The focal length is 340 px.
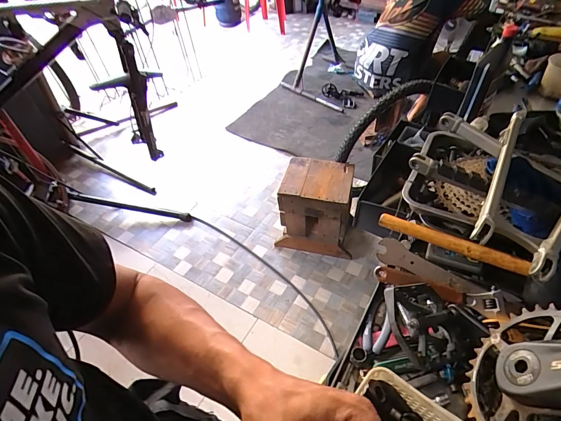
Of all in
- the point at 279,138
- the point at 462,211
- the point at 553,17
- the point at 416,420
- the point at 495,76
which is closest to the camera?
the point at 416,420

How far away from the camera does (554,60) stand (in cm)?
92.8

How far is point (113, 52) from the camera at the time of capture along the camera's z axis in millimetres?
2450

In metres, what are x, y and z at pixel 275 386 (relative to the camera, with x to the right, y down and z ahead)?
(-0.003, 0.124, 0.238)

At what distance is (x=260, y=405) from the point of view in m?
0.228

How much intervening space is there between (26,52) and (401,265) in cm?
136.8

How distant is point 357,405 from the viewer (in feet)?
0.715

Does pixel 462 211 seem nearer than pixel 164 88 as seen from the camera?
Yes

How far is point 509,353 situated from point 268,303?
1.318 meters

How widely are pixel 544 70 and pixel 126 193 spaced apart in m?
2.109

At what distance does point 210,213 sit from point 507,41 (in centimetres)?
153.7

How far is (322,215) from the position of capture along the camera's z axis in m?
1.444

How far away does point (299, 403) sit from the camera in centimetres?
22.1

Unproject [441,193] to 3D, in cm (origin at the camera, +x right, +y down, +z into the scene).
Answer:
(32.6, -3.3, 64.7)

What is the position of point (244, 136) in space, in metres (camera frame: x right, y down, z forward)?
(-0.240, -0.505, 2.343)

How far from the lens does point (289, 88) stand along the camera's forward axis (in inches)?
103.04

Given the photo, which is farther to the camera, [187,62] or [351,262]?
[187,62]

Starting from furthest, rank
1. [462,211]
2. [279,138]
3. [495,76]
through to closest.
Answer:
[279,138] > [495,76] > [462,211]

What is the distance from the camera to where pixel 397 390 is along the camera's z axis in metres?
0.440

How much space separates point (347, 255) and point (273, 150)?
3.071 feet

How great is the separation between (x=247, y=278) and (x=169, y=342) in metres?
1.296

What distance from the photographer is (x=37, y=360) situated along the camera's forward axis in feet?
0.726

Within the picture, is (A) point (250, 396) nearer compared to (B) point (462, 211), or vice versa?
(A) point (250, 396)
